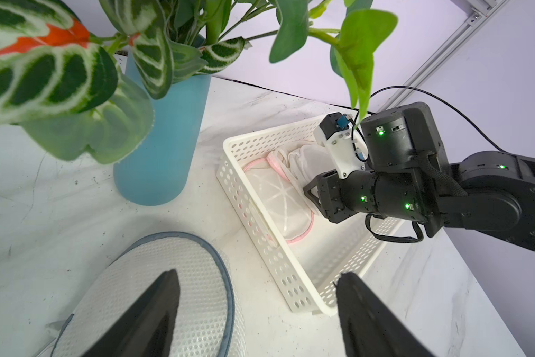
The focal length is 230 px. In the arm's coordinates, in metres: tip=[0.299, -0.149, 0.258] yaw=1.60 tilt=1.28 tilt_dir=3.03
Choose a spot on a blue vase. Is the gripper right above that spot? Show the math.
Blue vase: at (153, 172)
Going straight down, the gripper lands at: (186, 342)
Offset right in the image: about -0.072 m
Offset up in the image: about 0.148 m
Image right, in the arm's axes = (cos(yaw), sin(yaw)) = (cos(1.60), sin(1.60)) = (-0.029, 1.000)
Image up, in the arm's axes = (-sin(yaw), cos(yaw)) = (-1.000, -0.029)
Move = offset right * image right + offset up * image up = -0.072 * (-0.029, 1.000) + 0.148 * (-1.000, -0.029) = (-0.146, -0.076) m
Goal = tip + move = (0.299, -0.149) + (-0.146, -0.076) = (0.153, -0.225) m
Length of the move = sqrt((-0.146)^2 + (-0.076)^2) = 0.165 m
Lined up (within 0.02 m)? 0.165 >= 0.02, so no
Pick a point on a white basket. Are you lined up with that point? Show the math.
White basket: at (323, 264)
Going straight down, the gripper lands at: (186, 342)
Offset right in the image: about 0.222 m
Offset up in the image: about 0.122 m
Image right, in the arm's axes = (cos(yaw), sin(yaw)) = (cos(1.60), sin(1.60)) = (-0.029, 1.000)
Image up, in the arm's axes = (-sin(yaw), cos(yaw)) = (-1.000, -0.029)
Move = offset right * image right + offset up * image up = 0.222 * (-0.029, 1.000) + 0.122 * (-1.000, -0.029) = (-0.128, 0.218) m
Goal = tip + move = (0.299, -0.149) + (-0.128, 0.218) = (0.171, 0.069) m
Length of the move = sqrt((-0.128)^2 + 0.218^2) = 0.253 m
Lined up (within 0.02 m)? 0.253 >= 0.02, so no
